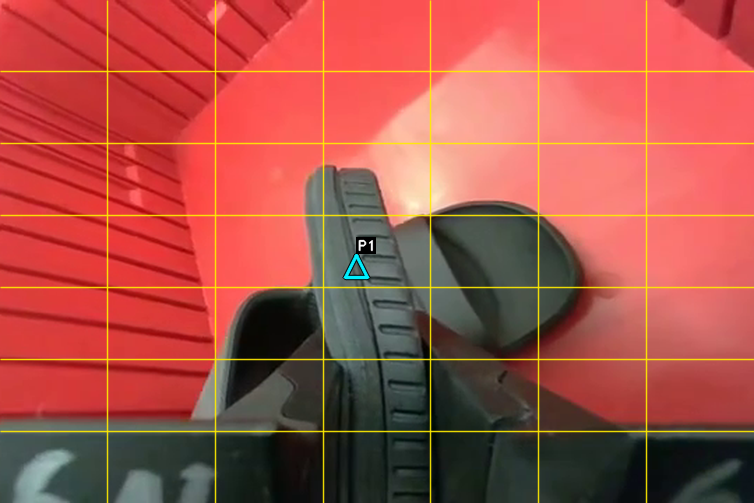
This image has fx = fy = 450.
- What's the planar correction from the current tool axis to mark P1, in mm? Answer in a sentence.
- The horizontal and vertical correction to target mark P1 is 7 mm to the left and 21 mm up.
